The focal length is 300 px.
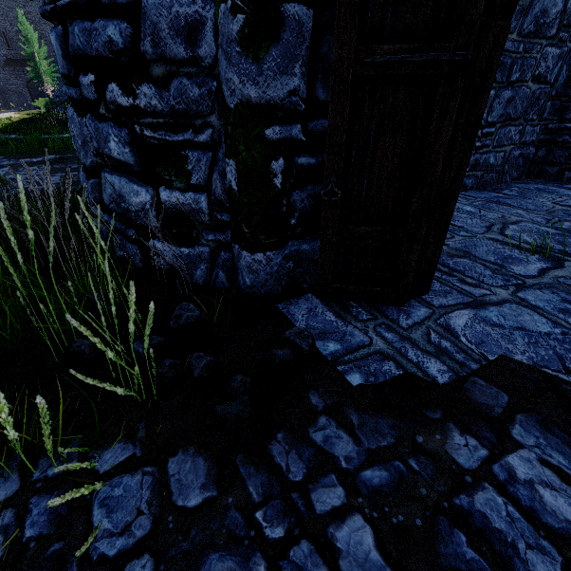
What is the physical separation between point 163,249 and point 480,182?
260 inches

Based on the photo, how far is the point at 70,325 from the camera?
2.40 m

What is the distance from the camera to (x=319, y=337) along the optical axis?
2466 mm

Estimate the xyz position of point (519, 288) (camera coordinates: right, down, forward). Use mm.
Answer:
(2368, 34, 3125)

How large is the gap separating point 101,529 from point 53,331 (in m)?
1.58

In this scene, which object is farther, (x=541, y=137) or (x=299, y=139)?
(x=541, y=137)

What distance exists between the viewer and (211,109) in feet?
8.22

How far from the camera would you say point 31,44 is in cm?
3876

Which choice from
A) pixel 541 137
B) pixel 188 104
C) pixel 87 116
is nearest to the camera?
pixel 188 104

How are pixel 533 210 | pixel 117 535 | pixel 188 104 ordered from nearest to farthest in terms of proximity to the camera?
pixel 117 535 → pixel 188 104 → pixel 533 210

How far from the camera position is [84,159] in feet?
10.9

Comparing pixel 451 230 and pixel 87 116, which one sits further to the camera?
pixel 451 230

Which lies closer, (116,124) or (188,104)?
(188,104)

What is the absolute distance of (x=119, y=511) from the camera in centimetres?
140

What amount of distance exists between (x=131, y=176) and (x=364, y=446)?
3014 mm

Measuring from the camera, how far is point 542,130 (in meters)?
6.76

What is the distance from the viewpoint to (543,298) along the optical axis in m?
2.98

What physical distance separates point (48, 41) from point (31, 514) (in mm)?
66094

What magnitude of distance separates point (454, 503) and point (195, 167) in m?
2.88

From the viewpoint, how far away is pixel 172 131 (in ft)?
8.59

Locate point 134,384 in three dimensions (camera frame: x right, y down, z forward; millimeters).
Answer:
(-1027, 672, 2031)

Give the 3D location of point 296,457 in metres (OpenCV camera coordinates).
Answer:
(0.06, 0.93, 1.63)

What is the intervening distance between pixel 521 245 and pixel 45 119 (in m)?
30.0
